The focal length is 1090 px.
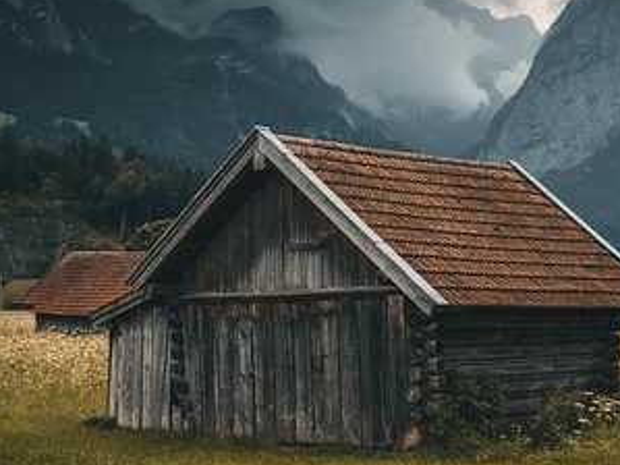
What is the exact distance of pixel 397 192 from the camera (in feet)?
68.1

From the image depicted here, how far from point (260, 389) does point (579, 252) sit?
22.9 feet

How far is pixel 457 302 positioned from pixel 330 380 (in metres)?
3.30

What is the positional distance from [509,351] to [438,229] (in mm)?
2579

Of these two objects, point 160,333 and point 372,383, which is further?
point 160,333

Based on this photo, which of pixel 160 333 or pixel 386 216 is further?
pixel 160 333

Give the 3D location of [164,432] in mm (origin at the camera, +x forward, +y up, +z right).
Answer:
(22599, -4019, -2878)

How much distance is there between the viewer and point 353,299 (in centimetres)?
1947

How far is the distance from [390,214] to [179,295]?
5734 millimetres

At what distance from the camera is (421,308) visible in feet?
57.3

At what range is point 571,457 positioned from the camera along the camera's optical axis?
1651cm

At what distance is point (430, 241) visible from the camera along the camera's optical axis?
19.3 metres

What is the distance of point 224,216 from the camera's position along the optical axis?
2250 centimetres

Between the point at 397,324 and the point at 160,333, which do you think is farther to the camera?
the point at 160,333

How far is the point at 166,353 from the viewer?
23119mm

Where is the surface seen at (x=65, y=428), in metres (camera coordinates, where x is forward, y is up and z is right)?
(23.62, -4.06, -5.03)

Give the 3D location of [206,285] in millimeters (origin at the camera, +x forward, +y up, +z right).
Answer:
(22637, -1072, -2082)

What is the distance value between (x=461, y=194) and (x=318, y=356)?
479 centimetres

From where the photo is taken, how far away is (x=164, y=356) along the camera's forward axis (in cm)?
2321

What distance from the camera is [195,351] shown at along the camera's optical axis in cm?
2269

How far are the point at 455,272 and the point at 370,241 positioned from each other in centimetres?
157
